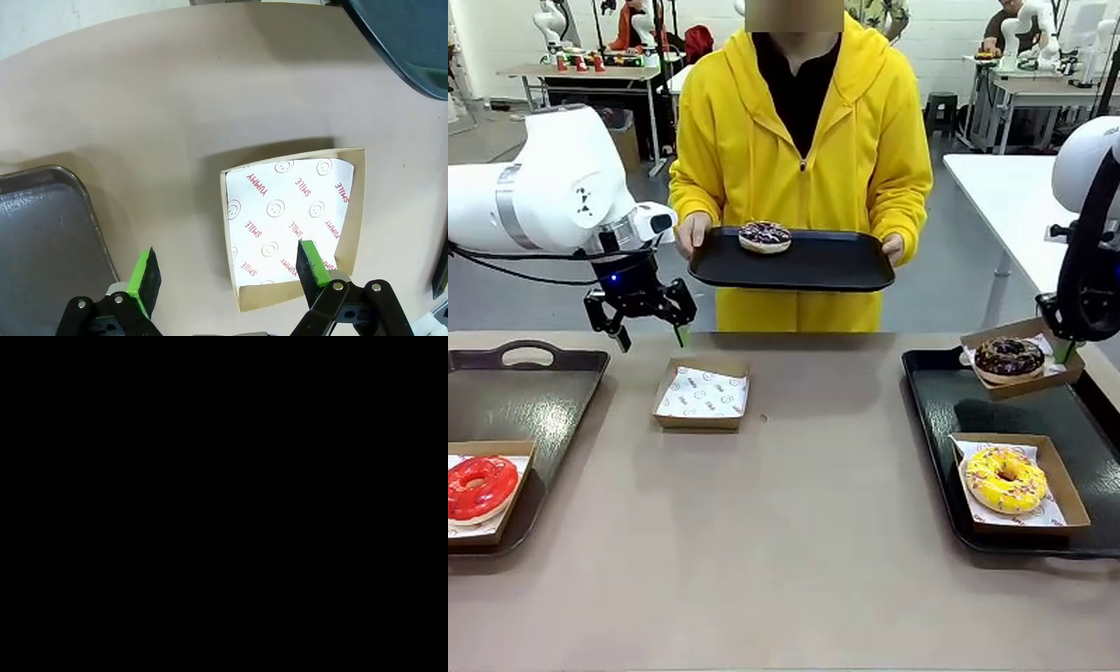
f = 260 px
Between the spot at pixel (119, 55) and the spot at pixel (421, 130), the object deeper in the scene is the spot at pixel (421, 130).
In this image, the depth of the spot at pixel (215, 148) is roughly 20.7 cm.
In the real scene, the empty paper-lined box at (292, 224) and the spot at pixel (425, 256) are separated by 29.9 cm, point to point.
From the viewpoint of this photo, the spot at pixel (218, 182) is 21.4 cm away.
